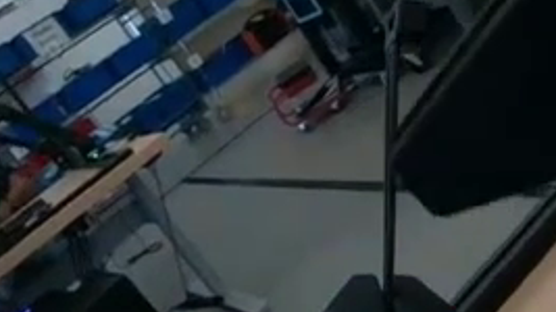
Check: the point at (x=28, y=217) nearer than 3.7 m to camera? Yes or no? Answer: yes
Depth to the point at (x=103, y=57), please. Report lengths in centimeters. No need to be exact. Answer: I'd estimate 522 cm.
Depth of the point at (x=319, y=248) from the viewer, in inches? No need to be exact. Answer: Its depth is about 108 in.
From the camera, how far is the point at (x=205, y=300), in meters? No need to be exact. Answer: It's about 2.83 m away.
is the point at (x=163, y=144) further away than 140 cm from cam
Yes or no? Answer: yes
